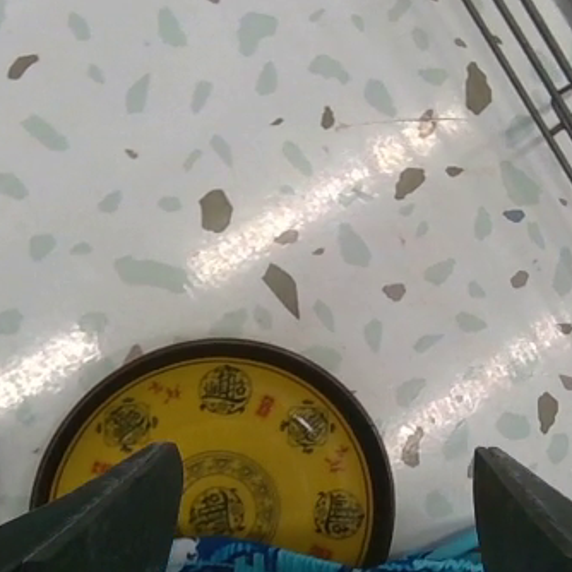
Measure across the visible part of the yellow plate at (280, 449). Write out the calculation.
True size ≈ 13.5 cm
Edges: (71, 413), (388, 468)
Size in the image = √((388 - 71)² + (468 - 413)²) = 322 px
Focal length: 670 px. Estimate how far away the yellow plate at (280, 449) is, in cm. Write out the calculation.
Distance = focal length · true size / size in the image = 670 · 13.5 / 322 = 28.1 cm
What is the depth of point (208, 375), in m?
0.29
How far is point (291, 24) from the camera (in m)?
0.30
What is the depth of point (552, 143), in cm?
33.5
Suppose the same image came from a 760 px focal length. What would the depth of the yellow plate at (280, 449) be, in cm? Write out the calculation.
Distance = focal length · true size / size in the image = 760 · 13.5 / 322 = 31.9 cm
